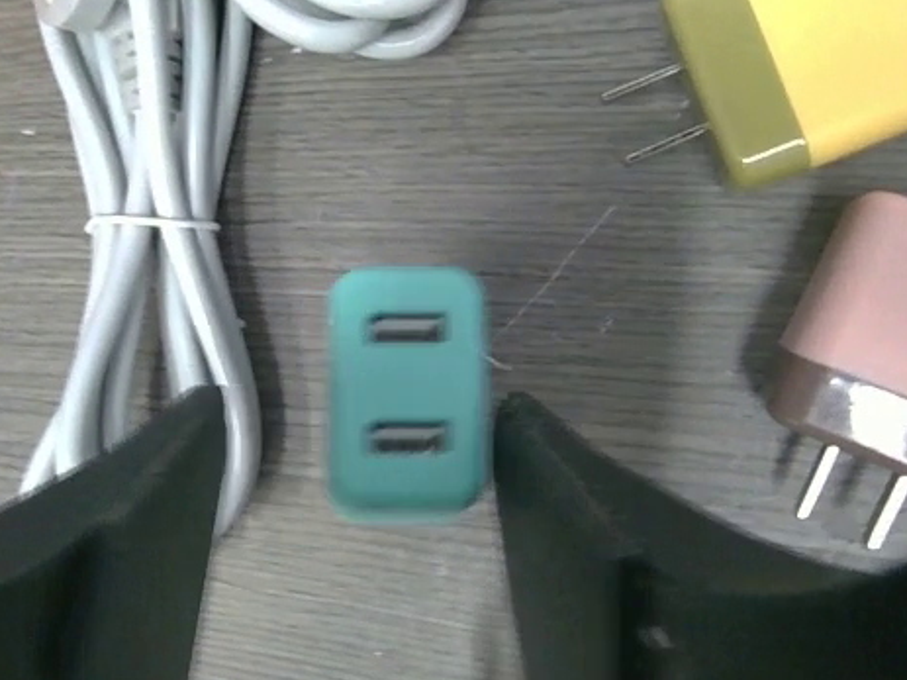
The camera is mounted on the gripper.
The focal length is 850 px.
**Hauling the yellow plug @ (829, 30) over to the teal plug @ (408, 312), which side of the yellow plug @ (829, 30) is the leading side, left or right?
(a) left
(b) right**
a

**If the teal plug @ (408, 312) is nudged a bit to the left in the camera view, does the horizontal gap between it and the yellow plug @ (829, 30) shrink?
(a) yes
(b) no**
b

